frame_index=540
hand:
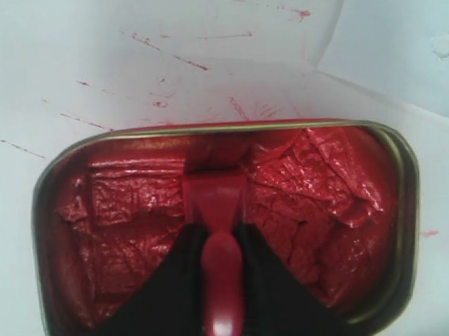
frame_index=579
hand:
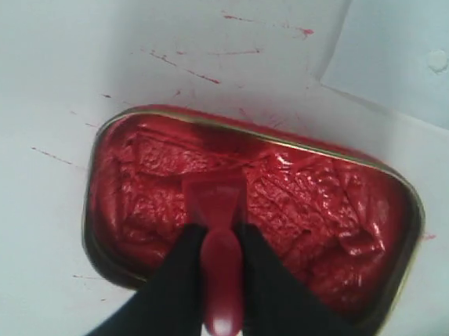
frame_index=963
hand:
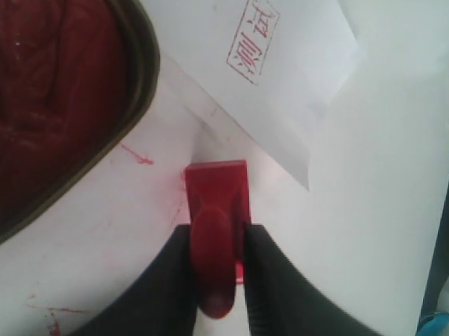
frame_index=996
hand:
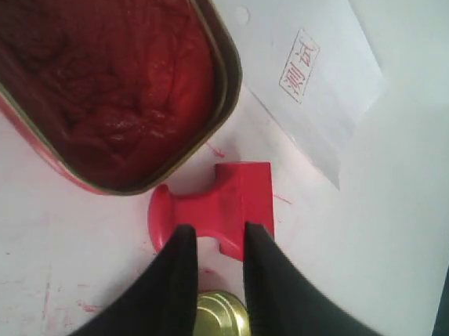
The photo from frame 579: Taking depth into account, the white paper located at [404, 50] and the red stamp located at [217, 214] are 12.6cm apart.
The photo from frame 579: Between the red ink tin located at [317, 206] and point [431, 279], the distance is 7.2cm.
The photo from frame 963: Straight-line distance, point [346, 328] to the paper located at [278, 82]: 12.9cm.
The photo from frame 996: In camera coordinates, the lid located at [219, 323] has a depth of 17.6cm.
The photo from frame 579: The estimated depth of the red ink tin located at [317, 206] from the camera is 17.0cm.
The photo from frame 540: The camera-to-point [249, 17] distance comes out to 16.3cm.
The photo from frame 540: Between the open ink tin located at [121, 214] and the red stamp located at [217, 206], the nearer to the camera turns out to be the red stamp.
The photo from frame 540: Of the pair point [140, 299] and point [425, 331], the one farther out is point [425, 331].
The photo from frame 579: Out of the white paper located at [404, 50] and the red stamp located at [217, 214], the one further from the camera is the white paper.
